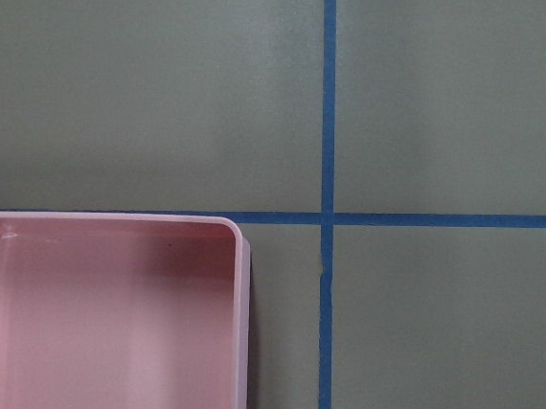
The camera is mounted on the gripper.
<question>How far away does point (x=404, y=242) sit from the point where this was shot? Use a full sentence.</question>
<answer>The z-distance from the camera to point (x=404, y=242) is 36.6 centimeters.</answer>
<question>Need depth of point (x=312, y=147) from the camera. Use a full sentence.</question>
<answer>The depth at point (x=312, y=147) is 37.8 centimeters.</answer>
<question>What's the 3D distance point (x=437, y=44) to point (x=93, y=317)? Use a full sentence.</question>
<answer>The distance of point (x=437, y=44) from point (x=93, y=317) is about 37.4 centimeters.</answer>
<question>I want to know how far point (x=540, y=161) is from point (x=319, y=11). Use a full sentence.</question>
<answer>The estimated distance from point (x=319, y=11) to point (x=540, y=161) is 22.3 centimeters.</answer>
